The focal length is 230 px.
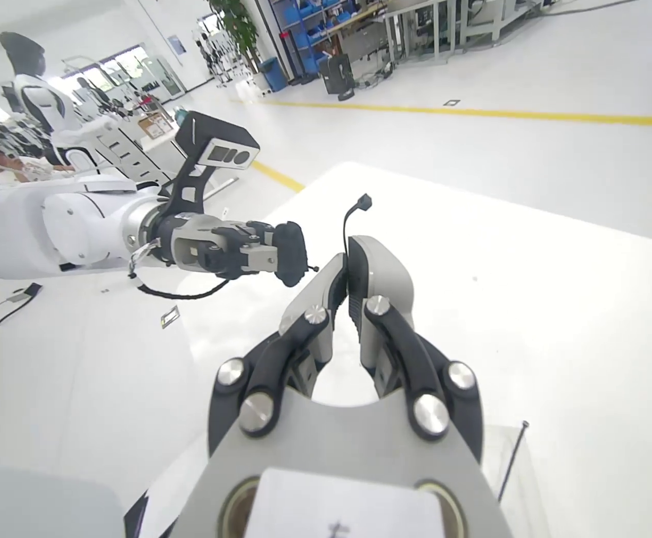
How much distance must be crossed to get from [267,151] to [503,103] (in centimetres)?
244.4

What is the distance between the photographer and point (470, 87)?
1982mm

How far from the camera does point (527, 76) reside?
1.74m

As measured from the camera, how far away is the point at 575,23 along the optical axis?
1.98 metres

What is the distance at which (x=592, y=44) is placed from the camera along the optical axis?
1.67 meters

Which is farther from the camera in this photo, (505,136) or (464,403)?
(505,136)

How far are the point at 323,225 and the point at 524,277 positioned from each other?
390 mm

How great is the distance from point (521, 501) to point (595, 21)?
4158mm

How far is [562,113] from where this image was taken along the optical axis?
4.444 feet

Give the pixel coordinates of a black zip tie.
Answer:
(365, 202)

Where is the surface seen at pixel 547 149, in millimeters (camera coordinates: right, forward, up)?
(1381, 1243, 746)

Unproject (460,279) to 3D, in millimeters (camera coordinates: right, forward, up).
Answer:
(212, 343, -15)

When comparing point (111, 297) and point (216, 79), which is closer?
point (111, 297)

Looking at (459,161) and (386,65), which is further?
(386,65)

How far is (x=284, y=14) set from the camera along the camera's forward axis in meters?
3.31

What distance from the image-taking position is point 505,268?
1.066ft

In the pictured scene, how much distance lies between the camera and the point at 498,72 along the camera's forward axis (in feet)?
6.43

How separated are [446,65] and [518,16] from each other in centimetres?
92.7
